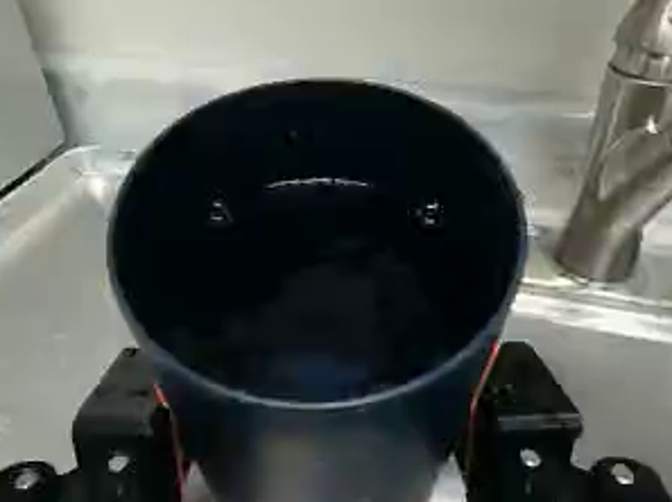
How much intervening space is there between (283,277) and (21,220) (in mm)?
395

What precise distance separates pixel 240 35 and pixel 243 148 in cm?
37.5

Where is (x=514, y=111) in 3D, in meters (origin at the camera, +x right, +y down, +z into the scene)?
(0.143, -0.113, 0.434)

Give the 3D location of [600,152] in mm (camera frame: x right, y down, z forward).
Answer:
(165, -62, 340)

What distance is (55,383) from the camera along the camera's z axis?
34.1cm

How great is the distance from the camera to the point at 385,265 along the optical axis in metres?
0.160

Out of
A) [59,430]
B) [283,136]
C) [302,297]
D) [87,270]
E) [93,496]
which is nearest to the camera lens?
[93,496]

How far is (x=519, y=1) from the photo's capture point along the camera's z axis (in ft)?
1.314

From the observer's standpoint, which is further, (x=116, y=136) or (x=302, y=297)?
(x=116, y=136)

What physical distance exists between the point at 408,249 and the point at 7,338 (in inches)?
13.19

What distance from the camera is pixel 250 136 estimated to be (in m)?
0.134

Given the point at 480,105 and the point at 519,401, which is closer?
the point at 519,401

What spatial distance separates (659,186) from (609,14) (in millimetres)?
168

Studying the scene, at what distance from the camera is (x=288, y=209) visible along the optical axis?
6.03 inches

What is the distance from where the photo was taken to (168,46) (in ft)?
1.604

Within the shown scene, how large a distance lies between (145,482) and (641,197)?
0.306 metres

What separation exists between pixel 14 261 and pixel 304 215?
0.377 metres

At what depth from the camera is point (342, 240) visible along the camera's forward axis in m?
0.160

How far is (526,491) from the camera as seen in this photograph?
0.118 m

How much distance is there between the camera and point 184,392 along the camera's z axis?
0.093 m

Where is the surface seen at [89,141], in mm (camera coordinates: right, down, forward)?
(-253, -113, 540)

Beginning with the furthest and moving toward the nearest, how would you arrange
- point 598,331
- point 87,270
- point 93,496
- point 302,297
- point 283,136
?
1. point 87,270
2. point 598,331
3. point 302,297
4. point 283,136
5. point 93,496

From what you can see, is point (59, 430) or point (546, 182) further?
point (546, 182)
